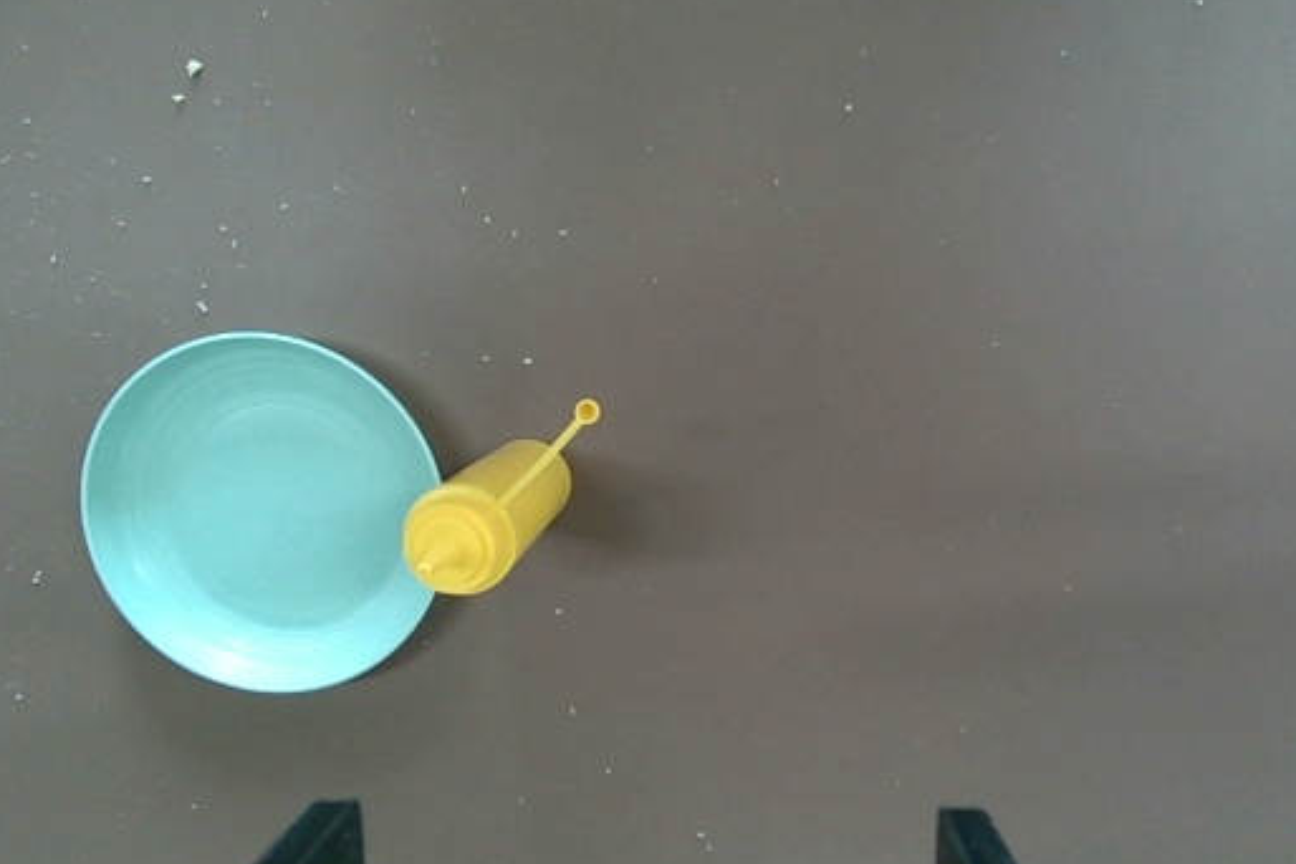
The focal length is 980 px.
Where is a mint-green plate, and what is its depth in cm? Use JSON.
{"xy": [253, 468], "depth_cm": 53.9}
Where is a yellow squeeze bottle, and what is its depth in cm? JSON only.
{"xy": [468, 531], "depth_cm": 39.0}
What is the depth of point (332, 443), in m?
0.535
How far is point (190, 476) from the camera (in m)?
0.538
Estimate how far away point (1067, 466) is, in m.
0.540
